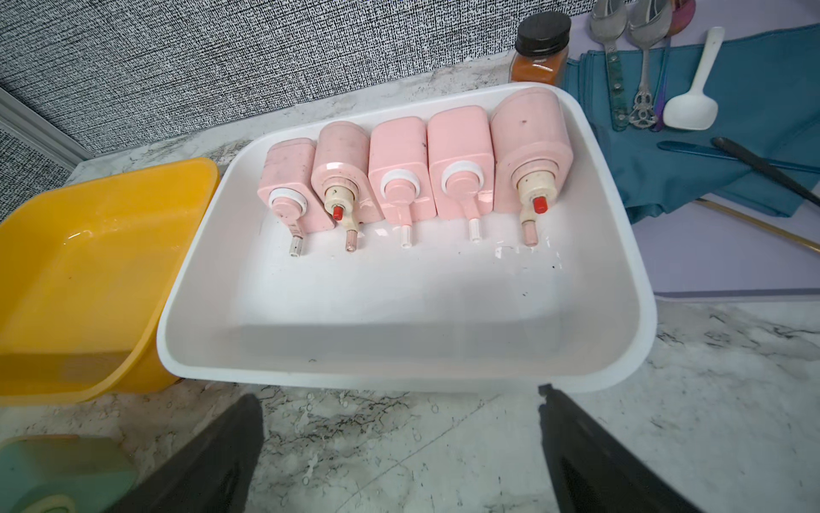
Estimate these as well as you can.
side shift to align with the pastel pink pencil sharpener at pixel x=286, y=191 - 0.112 metres left
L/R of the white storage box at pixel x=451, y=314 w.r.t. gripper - right
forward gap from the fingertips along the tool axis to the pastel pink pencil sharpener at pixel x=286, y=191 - 0.209 metres
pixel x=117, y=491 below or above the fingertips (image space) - below
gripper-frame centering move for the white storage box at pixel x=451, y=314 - 0.044 metres right, 0.074 metres down
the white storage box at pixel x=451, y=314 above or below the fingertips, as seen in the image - above
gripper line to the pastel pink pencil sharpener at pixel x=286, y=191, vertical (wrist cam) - 0.010 metres up
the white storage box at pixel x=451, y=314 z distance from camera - 0.255 metres
